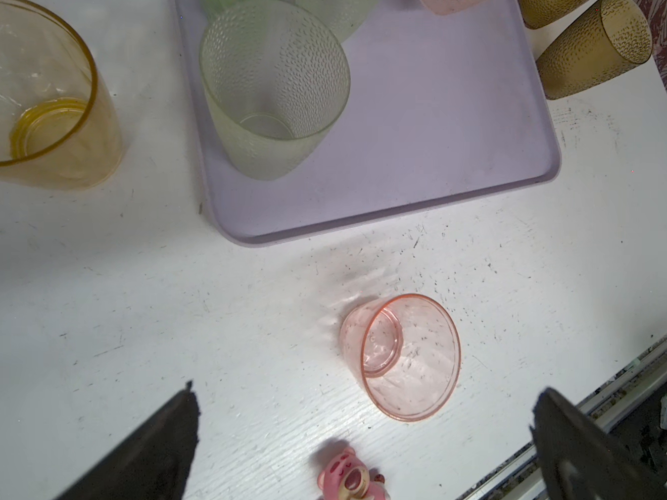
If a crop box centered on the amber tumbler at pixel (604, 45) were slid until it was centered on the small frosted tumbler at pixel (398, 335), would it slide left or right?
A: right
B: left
B
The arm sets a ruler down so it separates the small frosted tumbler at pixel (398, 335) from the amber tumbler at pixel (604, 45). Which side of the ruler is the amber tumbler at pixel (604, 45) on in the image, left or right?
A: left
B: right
B
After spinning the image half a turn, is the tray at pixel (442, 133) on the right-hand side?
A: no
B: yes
A
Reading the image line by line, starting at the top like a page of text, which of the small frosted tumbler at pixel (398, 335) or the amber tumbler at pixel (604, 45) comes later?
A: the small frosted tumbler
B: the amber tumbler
A
